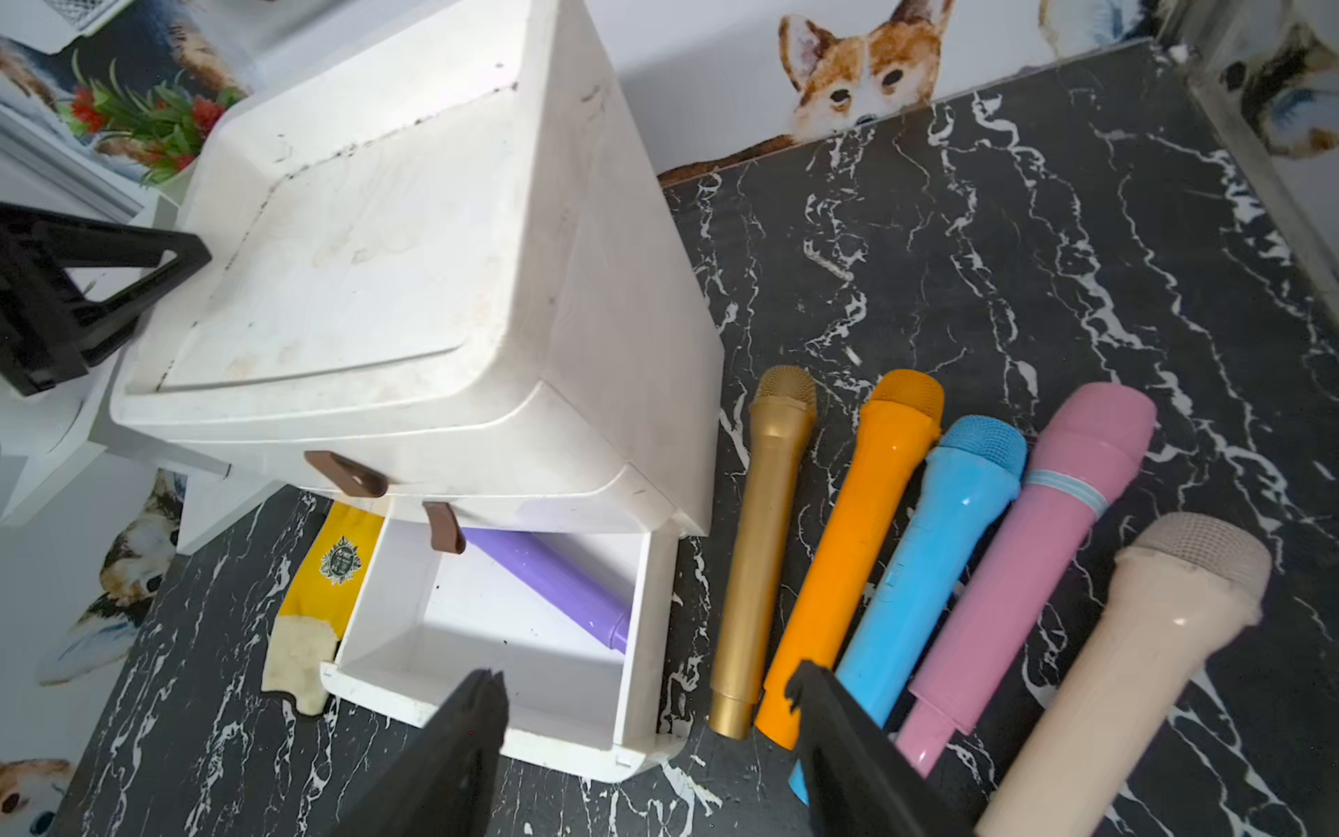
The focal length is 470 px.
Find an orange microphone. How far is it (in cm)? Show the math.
Location: (904, 408)
Endpoints: (758, 729), (923, 374)
Size in pixels = √((923 − 758)² + (729 − 374)²) = 391 px
Actual size ≈ 23.2 cm
Distance = focal length × actual size / size in pixels = 470 × 23.2 / 391 = 27.9 cm
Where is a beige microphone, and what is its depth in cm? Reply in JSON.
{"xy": [1192, 573], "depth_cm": 22.1}
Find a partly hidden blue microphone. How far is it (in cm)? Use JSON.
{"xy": [973, 466], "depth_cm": 27.1}
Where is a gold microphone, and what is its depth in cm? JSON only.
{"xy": [783, 411], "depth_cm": 33.2}
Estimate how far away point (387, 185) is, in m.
0.25
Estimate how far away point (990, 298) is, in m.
0.35
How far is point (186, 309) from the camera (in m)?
0.26
